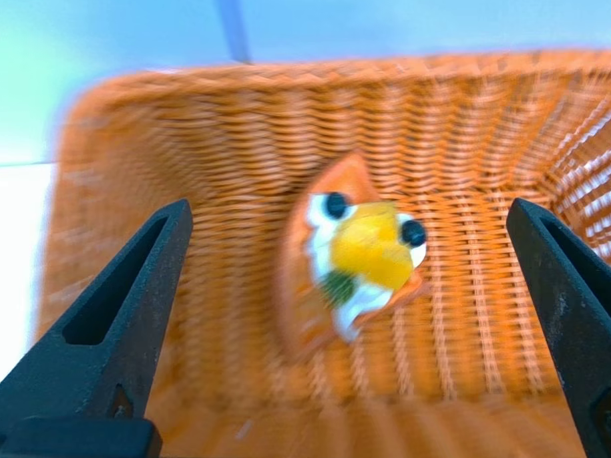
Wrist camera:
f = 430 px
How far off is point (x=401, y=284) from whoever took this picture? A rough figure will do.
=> About 20 centimetres.
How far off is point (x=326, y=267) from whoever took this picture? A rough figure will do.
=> About 20 centimetres.
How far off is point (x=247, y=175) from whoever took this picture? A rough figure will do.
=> About 26 centimetres.
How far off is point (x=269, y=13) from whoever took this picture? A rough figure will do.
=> About 18 centimetres.
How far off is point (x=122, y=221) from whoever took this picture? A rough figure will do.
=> About 22 centimetres.
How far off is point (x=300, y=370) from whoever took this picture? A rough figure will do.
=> About 24 centimetres.
